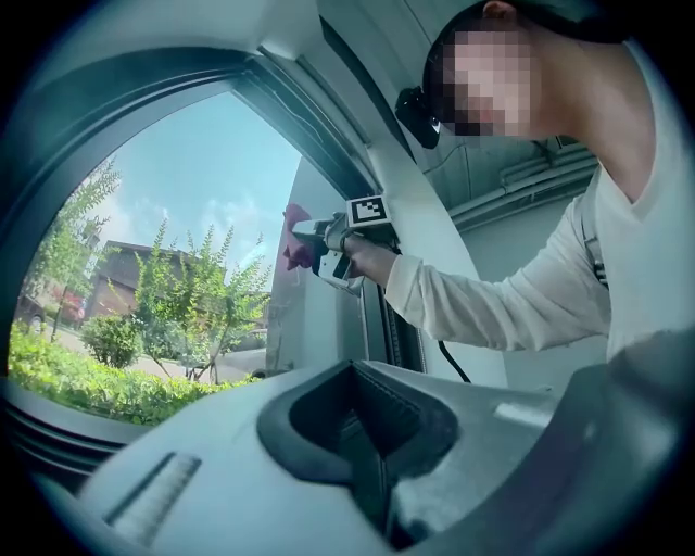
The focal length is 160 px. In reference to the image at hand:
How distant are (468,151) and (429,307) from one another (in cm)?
208.6

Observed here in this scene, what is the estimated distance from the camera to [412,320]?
245mm

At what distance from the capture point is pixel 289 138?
1.513 ft

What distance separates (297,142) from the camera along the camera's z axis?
47.6 centimetres

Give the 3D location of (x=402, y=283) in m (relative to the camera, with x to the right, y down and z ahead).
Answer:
(0.079, 0.009, 0.235)

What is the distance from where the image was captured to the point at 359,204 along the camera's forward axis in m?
0.25

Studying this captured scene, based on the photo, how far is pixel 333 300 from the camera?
2.135 feet

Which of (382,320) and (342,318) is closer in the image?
(382,320)

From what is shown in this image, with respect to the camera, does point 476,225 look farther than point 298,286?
Yes

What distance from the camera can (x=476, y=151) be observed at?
4.043 feet

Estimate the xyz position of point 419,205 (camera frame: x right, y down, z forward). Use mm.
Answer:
(293, -297, 611)

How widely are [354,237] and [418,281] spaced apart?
0.12m

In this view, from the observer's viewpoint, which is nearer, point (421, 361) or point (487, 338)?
point (487, 338)

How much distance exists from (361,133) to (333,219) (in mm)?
1134

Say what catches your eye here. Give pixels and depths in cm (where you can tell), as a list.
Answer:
- cloth (292, 249): 28.8 cm
- pane (163, 239)

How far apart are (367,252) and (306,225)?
0.422 ft

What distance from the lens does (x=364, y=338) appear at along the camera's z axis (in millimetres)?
488

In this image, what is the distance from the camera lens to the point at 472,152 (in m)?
1.25
